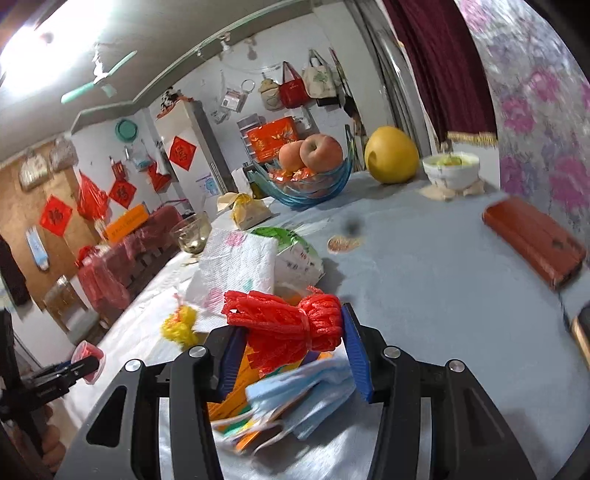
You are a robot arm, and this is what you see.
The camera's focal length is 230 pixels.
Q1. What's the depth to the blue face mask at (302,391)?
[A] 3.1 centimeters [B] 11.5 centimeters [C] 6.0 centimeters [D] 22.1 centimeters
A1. B

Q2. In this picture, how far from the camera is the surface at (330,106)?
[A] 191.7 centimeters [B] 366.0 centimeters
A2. A

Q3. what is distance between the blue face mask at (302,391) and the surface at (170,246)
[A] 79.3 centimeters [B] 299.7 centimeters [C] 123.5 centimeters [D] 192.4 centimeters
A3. D

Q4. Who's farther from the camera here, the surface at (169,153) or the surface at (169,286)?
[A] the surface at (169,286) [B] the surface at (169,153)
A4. B

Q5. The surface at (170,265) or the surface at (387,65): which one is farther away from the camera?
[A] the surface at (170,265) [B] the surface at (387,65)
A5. B

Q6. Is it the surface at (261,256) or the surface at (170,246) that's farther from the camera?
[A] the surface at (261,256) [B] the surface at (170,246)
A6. B

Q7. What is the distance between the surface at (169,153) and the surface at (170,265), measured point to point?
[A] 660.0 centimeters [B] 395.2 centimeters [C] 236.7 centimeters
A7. C

